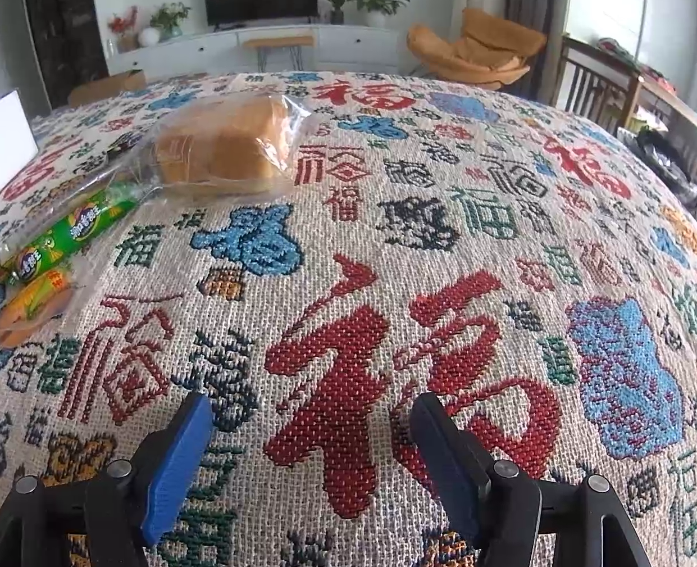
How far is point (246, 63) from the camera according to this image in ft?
7.04

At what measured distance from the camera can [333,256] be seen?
0.560ft

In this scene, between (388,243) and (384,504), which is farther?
(388,243)

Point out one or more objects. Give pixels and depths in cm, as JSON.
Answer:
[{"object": "bread", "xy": [228, 145], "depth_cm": 16.6}]

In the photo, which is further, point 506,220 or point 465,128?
point 465,128

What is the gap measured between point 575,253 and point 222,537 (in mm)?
240

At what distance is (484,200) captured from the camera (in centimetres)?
21.5

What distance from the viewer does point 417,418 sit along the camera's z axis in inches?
4.15

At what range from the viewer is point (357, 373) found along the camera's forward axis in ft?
0.42

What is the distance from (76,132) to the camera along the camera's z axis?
32.1cm

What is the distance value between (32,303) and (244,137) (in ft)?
0.46

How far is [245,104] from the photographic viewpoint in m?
0.18

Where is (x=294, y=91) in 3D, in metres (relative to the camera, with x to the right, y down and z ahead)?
(-0.056, -0.225, 0.359)

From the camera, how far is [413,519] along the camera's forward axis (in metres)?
0.09

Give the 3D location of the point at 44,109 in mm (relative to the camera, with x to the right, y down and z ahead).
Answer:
(-2839, -1803, 2052)

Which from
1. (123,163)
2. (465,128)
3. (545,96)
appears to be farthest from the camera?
(545,96)

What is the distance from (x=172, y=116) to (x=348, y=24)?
8.856ft
